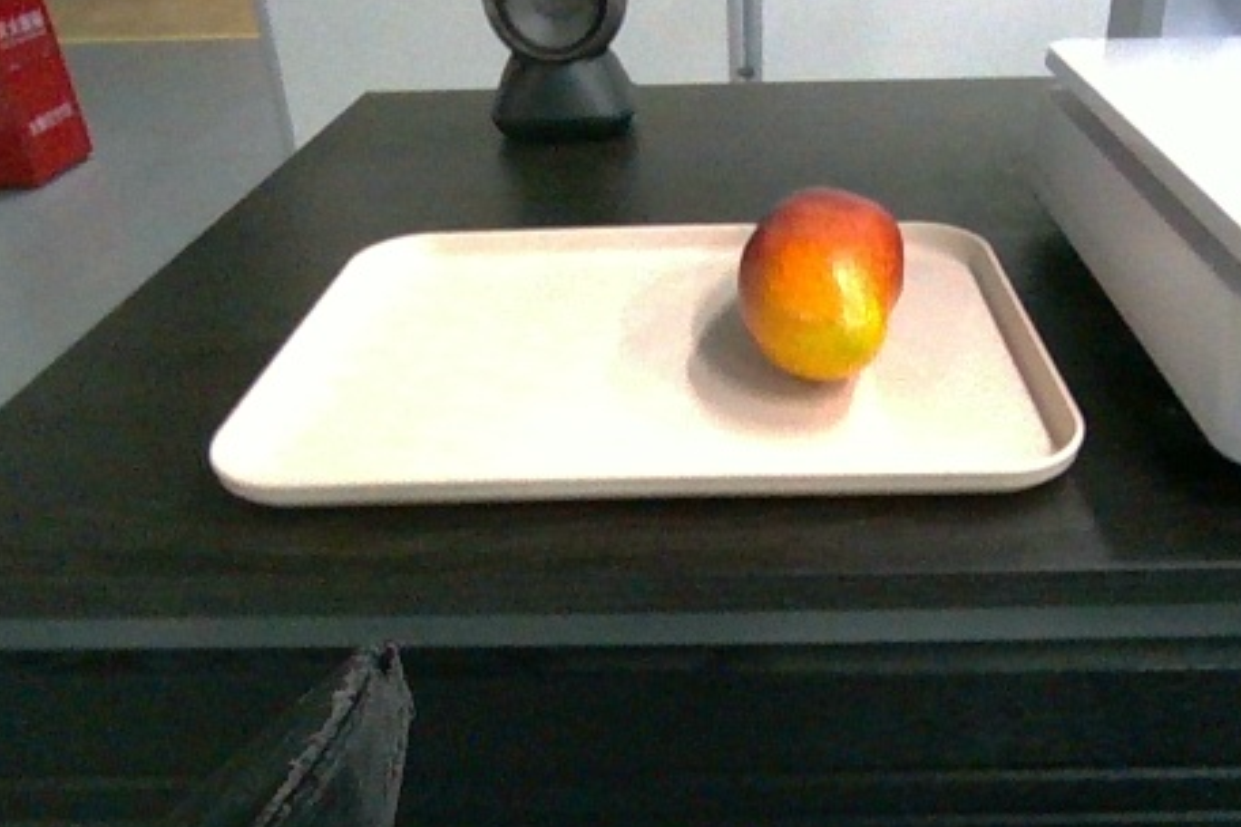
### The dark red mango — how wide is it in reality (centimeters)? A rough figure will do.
6 cm.

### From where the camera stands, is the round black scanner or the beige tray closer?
The beige tray.

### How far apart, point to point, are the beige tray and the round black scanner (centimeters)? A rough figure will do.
35 cm.

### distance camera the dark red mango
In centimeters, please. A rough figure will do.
40 cm.

